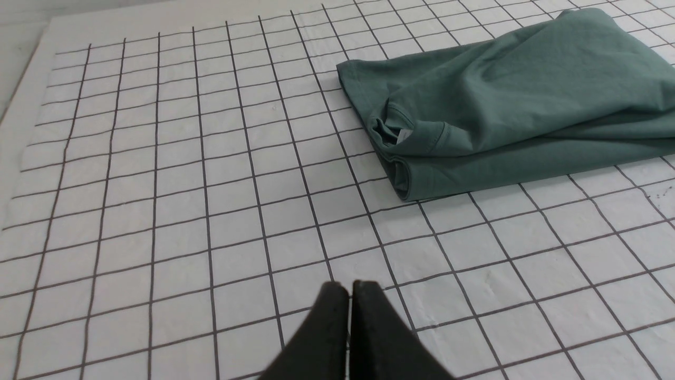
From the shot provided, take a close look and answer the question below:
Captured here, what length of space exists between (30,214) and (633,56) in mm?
606

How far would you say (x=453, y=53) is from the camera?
0.56 m

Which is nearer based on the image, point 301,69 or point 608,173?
point 608,173

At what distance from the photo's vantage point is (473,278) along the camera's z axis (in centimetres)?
37.6

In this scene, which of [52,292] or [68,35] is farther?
[68,35]

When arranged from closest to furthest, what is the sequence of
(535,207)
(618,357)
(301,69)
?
(618,357)
(535,207)
(301,69)

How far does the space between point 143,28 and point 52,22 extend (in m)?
0.15

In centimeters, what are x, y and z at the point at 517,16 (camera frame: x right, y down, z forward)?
(23.6, -24.0, 64.0)

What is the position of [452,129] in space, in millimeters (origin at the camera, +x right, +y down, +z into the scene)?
(94, -56, 399)

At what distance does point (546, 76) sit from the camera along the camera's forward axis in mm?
462

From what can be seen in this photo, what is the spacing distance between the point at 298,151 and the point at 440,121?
14.3cm

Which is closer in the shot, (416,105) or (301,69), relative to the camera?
(416,105)

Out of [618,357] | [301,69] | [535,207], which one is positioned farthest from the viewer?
[301,69]

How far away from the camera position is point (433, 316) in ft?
1.17

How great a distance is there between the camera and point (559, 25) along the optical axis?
1.615ft

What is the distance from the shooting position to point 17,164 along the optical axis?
50.1 cm

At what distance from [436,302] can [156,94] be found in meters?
0.41

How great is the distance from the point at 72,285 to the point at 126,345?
8.2 centimetres

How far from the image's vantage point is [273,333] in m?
0.35

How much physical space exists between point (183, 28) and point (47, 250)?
0.37 meters

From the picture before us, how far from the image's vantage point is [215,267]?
1.299 ft

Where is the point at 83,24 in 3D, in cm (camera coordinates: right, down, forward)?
(-36.7, -24.5, 68.3)

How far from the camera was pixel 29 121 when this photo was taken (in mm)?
547
